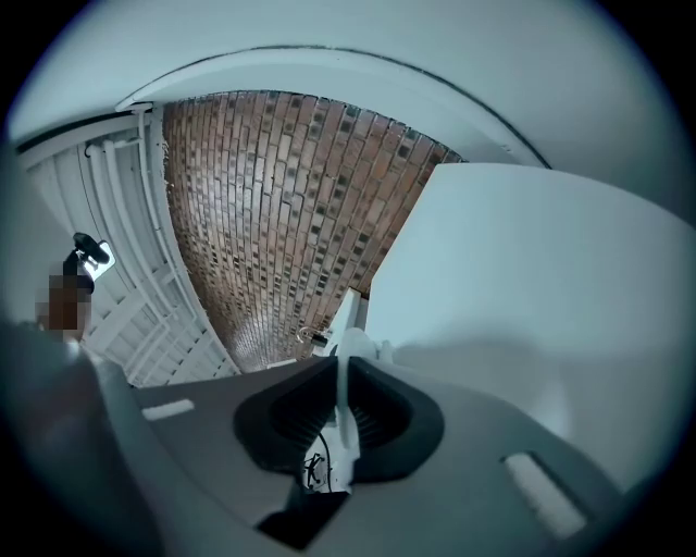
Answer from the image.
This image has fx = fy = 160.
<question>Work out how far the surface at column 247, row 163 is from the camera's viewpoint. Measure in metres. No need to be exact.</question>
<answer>Approx. 0.65 metres.</answer>
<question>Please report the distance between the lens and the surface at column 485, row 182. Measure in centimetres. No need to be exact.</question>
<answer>Approx. 22 centimetres.</answer>
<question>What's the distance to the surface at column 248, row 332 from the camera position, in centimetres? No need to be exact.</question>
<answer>Approx. 181 centimetres.</answer>
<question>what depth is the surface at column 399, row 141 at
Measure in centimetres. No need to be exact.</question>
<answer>Approx. 51 centimetres.</answer>
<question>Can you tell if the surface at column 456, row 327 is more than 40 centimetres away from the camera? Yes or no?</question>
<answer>No.</answer>
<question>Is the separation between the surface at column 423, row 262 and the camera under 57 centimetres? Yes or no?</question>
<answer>Yes.</answer>
